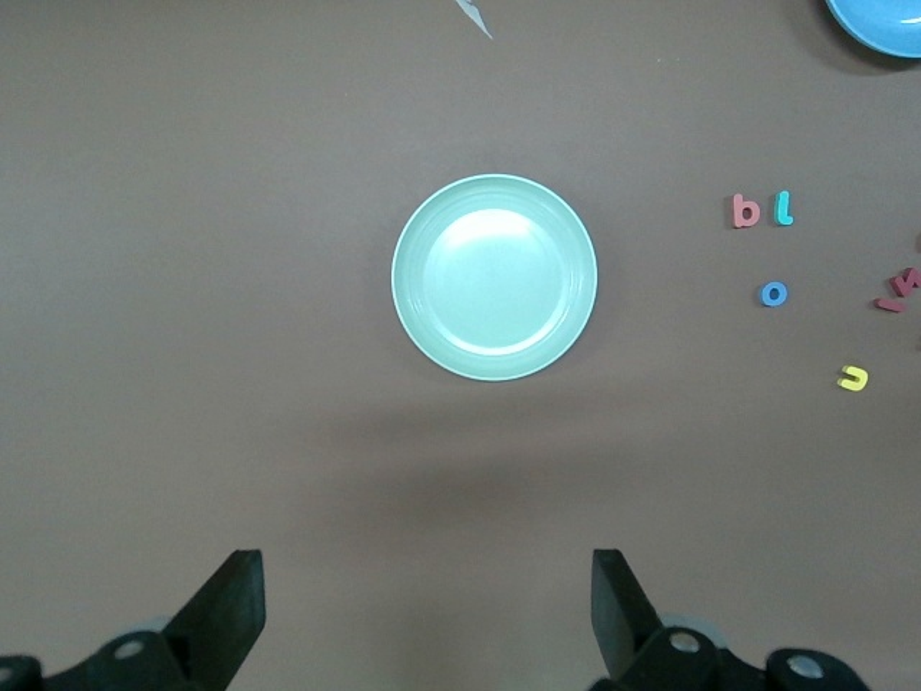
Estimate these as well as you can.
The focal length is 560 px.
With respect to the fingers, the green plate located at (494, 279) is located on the right.
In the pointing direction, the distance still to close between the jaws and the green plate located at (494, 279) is 15.8 inches.
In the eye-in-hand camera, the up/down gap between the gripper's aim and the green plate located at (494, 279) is 3.9 inches up.
